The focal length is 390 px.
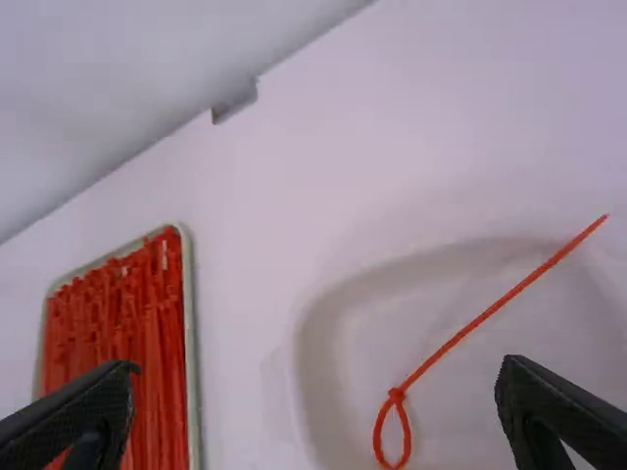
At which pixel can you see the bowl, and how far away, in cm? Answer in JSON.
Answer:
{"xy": [322, 324], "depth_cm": 27.4}

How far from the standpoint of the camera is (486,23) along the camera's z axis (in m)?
0.300

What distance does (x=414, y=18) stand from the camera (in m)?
0.336

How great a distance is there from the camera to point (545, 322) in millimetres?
222

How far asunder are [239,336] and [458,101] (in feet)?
0.866

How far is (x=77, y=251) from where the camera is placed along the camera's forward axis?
51.1cm

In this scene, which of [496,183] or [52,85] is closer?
[496,183]

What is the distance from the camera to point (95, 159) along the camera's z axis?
1.730 feet

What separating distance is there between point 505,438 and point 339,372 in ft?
0.358

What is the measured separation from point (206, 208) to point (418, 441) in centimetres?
29.2

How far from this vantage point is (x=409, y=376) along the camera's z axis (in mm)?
252

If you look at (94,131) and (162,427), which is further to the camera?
(94,131)

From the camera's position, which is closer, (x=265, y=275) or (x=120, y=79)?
(x=265, y=275)

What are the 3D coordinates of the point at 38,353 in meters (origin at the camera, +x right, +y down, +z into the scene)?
(-0.344, 0.143, 0.473)

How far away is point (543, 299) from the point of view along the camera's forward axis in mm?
225

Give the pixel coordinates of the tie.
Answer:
[465,331]

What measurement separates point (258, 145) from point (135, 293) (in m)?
0.201

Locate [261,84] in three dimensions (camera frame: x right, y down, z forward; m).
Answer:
(-0.058, -0.168, 0.417)

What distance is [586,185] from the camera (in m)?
0.235
